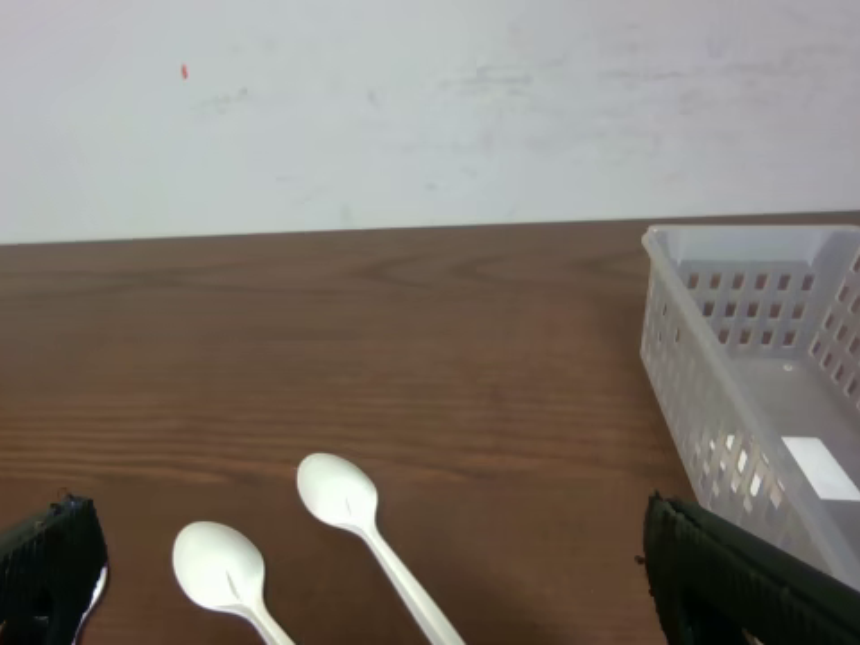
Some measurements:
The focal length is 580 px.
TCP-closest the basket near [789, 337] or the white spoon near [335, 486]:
the white spoon
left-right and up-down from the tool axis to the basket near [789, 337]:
right 27.0 cm, then down 9.8 cm
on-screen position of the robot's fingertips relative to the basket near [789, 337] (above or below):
below
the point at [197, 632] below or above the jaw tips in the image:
below
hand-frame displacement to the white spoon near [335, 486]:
left 1.6 cm, then down 14.3 cm, then forward 17.0 cm
